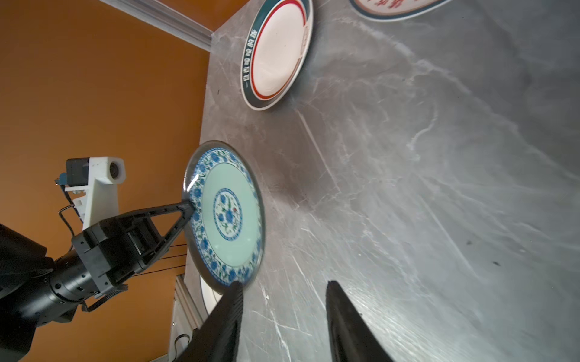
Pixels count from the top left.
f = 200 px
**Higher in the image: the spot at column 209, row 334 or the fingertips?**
The fingertips are higher in the image.

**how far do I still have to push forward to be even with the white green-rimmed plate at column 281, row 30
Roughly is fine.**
Around 34 centimetres to go.

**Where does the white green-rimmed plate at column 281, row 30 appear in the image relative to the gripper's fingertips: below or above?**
The white green-rimmed plate at column 281, row 30 appears above the gripper's fingertips in the image.

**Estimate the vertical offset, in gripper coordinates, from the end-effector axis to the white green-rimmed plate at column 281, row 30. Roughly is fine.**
The gripper should go 14 centimetres up.

